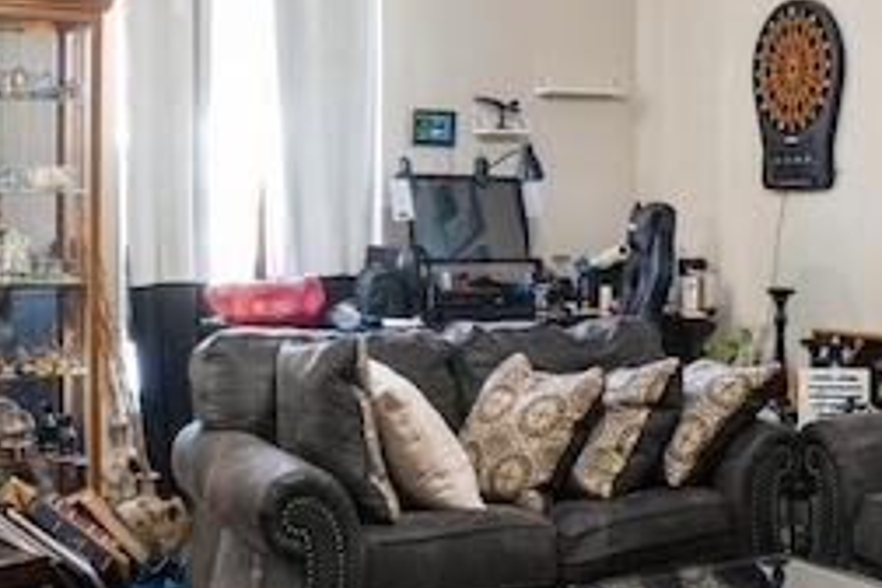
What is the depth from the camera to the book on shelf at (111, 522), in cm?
480.5
